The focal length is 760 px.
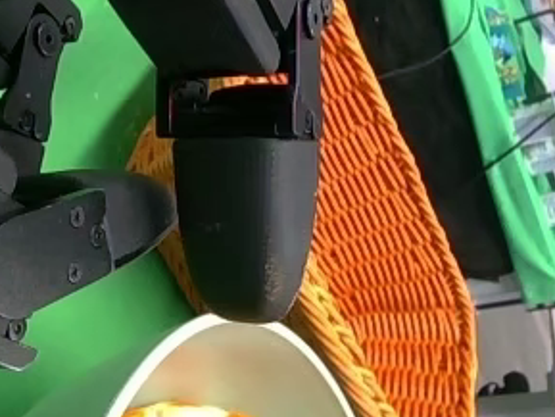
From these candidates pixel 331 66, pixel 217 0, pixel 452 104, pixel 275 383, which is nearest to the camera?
pixel 217 0

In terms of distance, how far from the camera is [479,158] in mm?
999

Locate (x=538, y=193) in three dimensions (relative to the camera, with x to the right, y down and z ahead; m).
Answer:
(0.355, -0.023, 1.054)

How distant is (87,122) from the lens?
1.089 feet

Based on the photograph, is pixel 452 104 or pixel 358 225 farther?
pixel 452 104

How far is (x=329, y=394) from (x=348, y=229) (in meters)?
0.22

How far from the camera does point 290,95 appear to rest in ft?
0.42

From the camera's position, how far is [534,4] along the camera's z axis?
1.53 meters

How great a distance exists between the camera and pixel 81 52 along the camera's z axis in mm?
336

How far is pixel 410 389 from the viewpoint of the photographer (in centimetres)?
48.4

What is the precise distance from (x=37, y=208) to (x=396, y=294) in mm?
425

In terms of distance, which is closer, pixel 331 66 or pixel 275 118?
pixel 275 118

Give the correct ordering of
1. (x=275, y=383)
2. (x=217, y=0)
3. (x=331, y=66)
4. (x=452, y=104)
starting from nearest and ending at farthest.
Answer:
1. (x=217, y=0)
2. (x=275, y=383)
3. (x=331, y=66)
4. (x=452, y=104)

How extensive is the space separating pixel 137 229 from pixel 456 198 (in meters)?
0.95

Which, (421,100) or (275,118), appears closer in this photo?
(275,118)

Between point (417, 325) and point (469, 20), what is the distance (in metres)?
0.53

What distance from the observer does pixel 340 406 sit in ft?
0.92

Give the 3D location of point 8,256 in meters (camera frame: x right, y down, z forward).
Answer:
(-0.036, 0.006, 0.098)

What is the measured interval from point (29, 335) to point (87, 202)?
18.3cm

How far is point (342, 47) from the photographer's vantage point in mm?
444

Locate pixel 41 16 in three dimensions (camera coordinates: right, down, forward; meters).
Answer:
(-0.043, -0.035, 0.131)

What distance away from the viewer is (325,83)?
0.46m

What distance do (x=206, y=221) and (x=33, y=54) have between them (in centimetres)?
4.3
